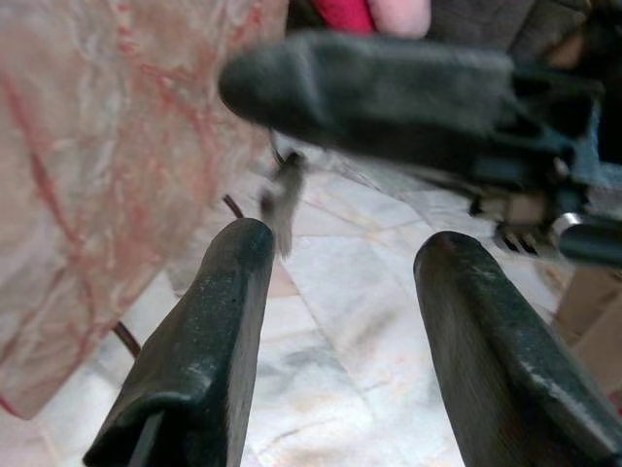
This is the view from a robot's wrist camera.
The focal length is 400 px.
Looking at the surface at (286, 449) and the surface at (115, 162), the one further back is the surface at (286, 449).
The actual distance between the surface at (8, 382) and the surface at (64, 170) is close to 253 millimeters.
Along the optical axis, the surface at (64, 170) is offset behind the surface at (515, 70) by 327 millimeters.
